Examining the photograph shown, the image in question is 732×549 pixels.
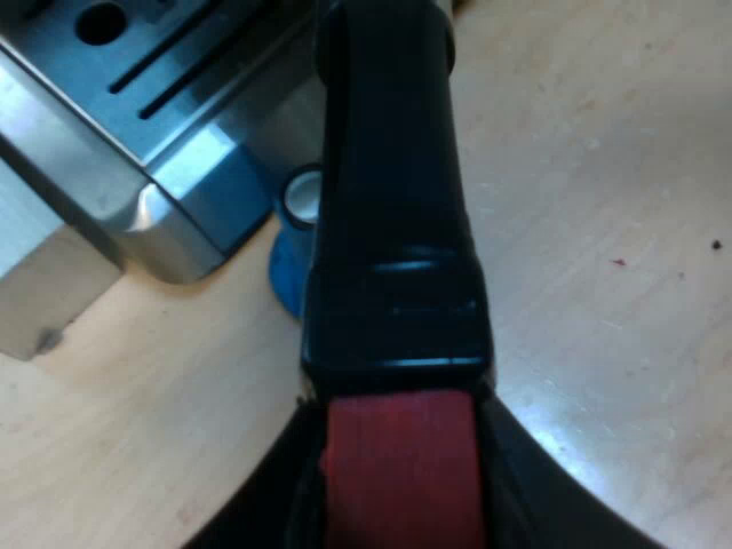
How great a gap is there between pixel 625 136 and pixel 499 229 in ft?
0.22

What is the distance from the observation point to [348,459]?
8.8 centimetres

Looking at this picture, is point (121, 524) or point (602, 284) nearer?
point (121, 524)

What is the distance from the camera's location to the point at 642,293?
0.27 metres

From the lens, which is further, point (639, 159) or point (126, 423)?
point (639, 159)

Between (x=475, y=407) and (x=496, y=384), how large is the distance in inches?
6.32

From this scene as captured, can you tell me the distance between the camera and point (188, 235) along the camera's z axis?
0.799ft

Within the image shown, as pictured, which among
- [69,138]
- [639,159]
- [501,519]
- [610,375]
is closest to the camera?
[501,519]

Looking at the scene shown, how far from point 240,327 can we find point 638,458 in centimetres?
15.5

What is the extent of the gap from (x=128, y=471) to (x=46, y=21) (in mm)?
166

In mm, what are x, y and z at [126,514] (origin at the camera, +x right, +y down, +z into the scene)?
(-89, 80, 251)

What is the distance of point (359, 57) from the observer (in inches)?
4.54

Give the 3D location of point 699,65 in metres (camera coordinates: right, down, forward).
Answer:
(0.140, -0.098, 0.301)

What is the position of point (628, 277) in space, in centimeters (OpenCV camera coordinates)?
(9.9, -0.6, 27.2)

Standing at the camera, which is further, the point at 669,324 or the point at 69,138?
the point at 669,324

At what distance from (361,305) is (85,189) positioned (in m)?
0.17

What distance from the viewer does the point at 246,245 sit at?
0.924 feet

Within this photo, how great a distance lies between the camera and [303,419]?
105 millimetres

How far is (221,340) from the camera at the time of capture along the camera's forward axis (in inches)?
10.63

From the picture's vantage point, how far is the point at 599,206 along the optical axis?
0.28m

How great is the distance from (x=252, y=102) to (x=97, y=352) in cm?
11.4

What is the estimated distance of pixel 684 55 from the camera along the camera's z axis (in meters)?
0.30

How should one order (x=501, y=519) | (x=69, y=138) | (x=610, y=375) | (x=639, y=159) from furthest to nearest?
(x=639, y=159)
(x=610, y=375)
(x=69, y=138)
(x=501, y=519)
